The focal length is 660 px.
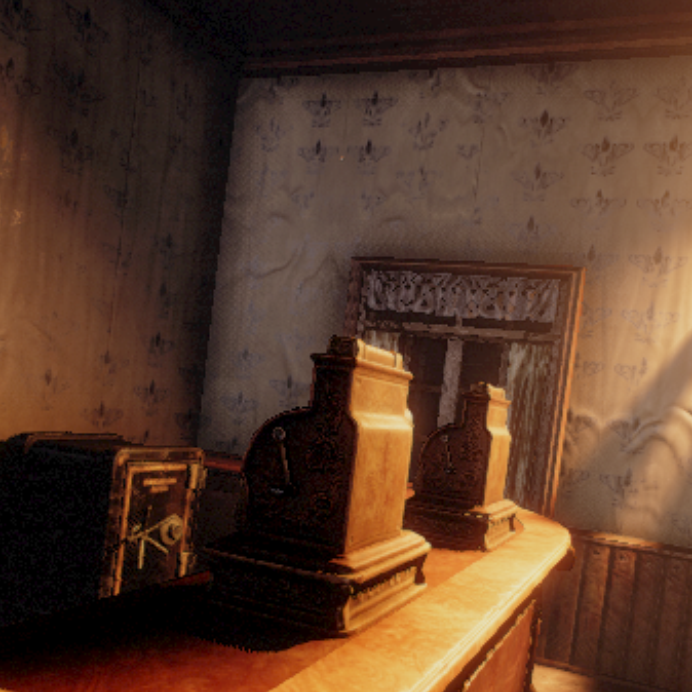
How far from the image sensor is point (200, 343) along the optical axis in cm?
512

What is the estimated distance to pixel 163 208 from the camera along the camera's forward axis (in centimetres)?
474

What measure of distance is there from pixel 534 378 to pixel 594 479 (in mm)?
719

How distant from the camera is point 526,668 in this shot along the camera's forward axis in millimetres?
2494

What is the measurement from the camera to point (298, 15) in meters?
4.76

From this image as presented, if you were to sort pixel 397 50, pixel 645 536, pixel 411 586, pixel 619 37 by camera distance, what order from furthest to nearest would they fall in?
1. pixel 397 50
2. pixel 619 37
3. pixel 645 536
4. pixel 411 586

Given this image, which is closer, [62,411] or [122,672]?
[122,672]

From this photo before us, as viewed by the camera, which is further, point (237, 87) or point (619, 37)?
point (237, 87)

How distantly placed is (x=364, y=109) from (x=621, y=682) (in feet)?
13.5

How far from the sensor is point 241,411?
498cm

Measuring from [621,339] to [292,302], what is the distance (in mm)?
2308

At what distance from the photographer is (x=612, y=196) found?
3.98 m

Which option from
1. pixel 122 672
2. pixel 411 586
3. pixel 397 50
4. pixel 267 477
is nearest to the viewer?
pixel 122 672

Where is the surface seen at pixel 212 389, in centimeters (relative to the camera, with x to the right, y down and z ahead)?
(-97, 36, 512)

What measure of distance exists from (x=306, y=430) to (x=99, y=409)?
322 cm

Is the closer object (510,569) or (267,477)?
(267,477)

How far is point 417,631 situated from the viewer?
1.33 metres

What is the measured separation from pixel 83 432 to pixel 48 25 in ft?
7.23

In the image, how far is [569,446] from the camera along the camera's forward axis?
387 centimetres

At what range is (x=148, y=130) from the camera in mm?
4609

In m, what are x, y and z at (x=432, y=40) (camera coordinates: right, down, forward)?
(0.60, -1.97, 4.59)

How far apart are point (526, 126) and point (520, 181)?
35 cm

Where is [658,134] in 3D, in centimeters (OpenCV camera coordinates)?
(188, -125, 391)
